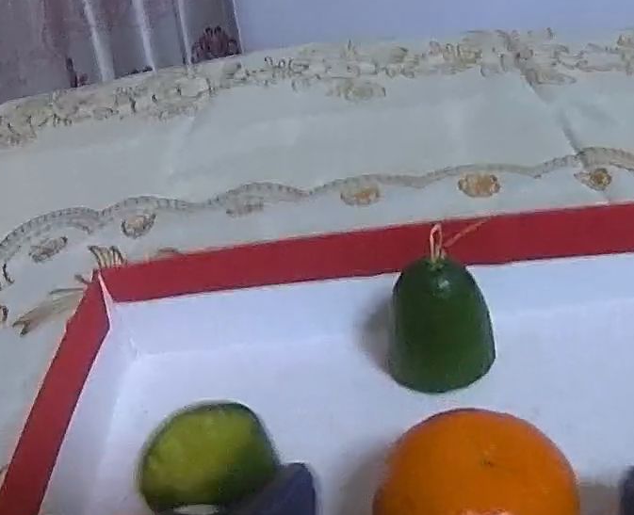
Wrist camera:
The distance between the lens and pixel (570, 41) is 484 mm.
The distance between the lens and pixel (190, 77) is 489 mm.
The distance between the lens and pixel (41, 14) is 887 mm.
The distance between the lens and pixel (303, 65) is 478 mm.
The distance between the lens and pixel (400, 204) is 295 mm.
The distance between the lens and pixel (495, 364) is 200 mm.
